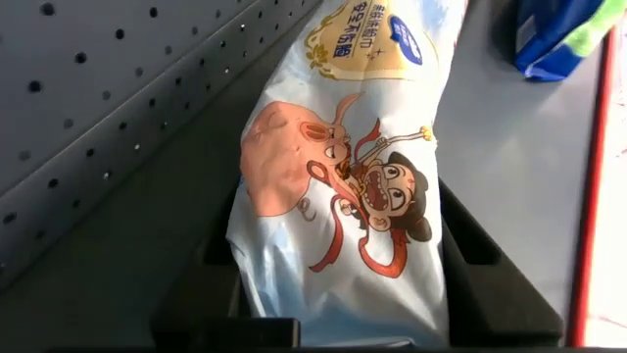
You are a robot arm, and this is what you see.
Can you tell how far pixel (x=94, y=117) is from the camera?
19 centimetres
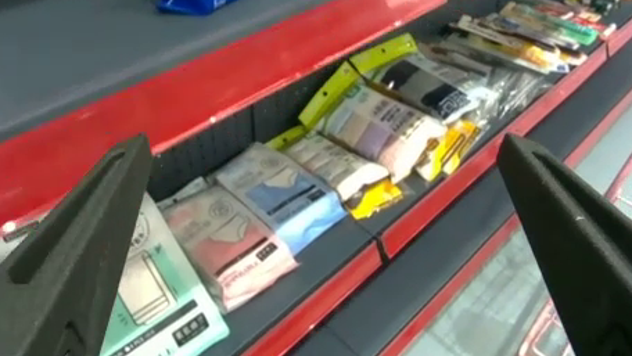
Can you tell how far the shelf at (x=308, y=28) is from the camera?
32 centimetres
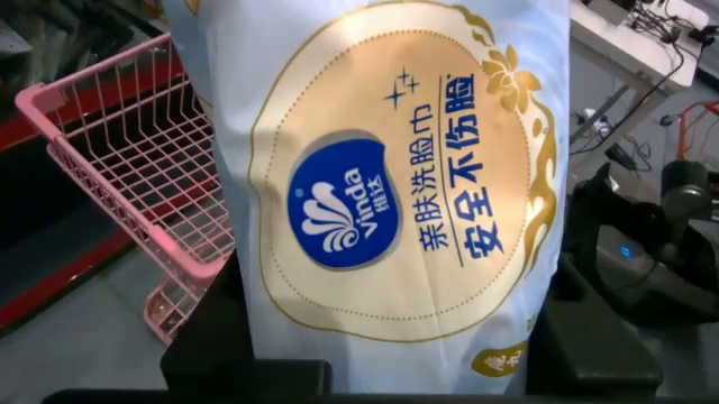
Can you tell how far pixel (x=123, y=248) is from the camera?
99 centimetres
